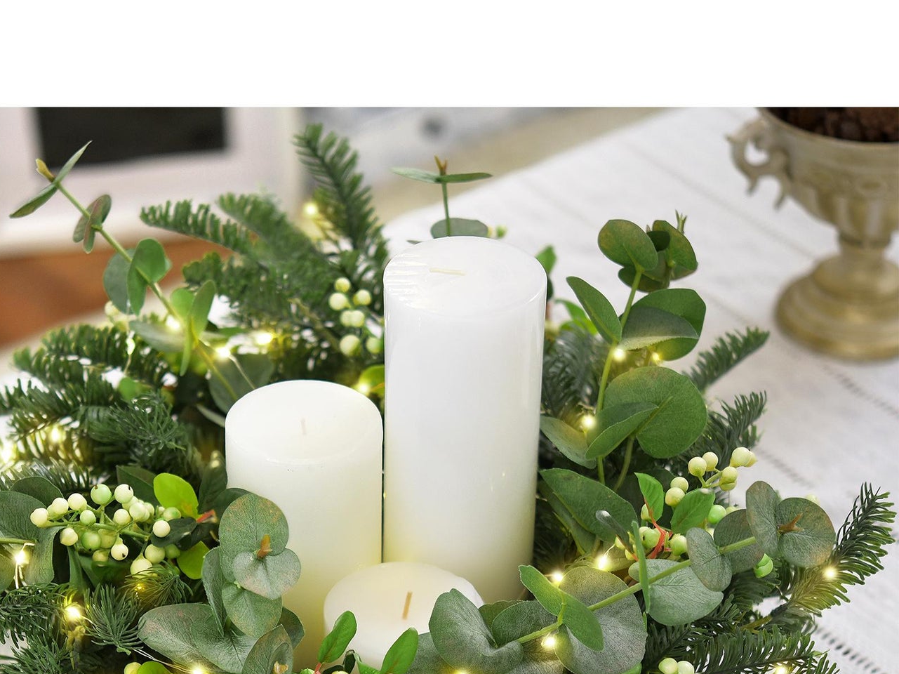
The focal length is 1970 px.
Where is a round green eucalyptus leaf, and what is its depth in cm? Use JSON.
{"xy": [610, 622], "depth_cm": 89.0}
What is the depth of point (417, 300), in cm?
92.7
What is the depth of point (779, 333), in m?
1.385
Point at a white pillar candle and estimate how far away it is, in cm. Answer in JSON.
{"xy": [462, 408], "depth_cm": 94.5}
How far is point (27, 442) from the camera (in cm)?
106.2
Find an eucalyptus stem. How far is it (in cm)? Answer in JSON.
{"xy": [632, 590], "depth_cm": 87.7}
